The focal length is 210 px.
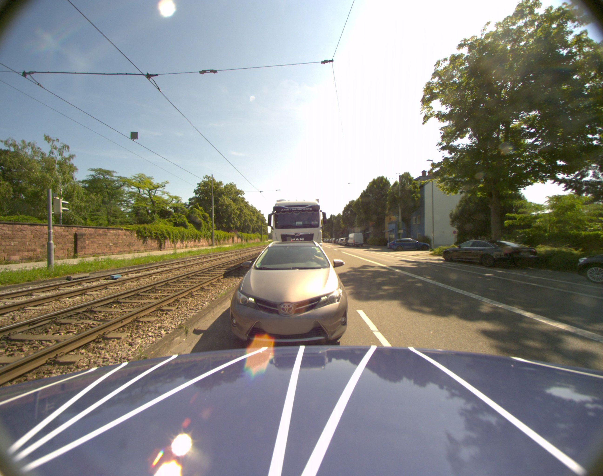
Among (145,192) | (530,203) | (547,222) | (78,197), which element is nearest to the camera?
(547,222)

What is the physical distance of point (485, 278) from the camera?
27.7ft

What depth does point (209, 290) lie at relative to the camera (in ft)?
22.7

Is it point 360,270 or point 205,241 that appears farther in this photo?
point 205,241

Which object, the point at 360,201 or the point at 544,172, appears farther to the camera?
the point at 360,201

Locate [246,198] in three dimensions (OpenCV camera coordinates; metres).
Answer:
(-17.29, -12.84, 64.79)

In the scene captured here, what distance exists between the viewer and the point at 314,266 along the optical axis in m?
4.63

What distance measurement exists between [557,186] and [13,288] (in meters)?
40.6

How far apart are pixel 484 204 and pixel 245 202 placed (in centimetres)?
5784

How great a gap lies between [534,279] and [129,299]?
14354 millimetres

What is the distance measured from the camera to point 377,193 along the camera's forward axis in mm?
39194

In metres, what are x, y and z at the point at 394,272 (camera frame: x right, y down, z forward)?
(4.14, 1.44, 9.55)

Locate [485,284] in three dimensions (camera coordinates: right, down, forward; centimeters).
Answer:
(635, 152, 734)

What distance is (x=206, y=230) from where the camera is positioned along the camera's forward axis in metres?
31.9

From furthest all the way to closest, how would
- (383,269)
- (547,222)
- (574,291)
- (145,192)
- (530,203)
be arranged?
1. (145,192)
2. (530,203)
3. (547,222)
4. (383,269)
5. (574,291)

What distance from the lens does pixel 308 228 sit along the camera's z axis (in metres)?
10.1

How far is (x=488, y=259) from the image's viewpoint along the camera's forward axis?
1101 cm

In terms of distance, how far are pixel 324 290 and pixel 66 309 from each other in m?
6.39

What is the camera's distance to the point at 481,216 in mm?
18942

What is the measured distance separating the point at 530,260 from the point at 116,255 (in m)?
26.0

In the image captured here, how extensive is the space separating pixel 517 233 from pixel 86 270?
26.8m

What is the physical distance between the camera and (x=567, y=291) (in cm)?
655

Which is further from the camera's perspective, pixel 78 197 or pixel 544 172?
pixel 78 197
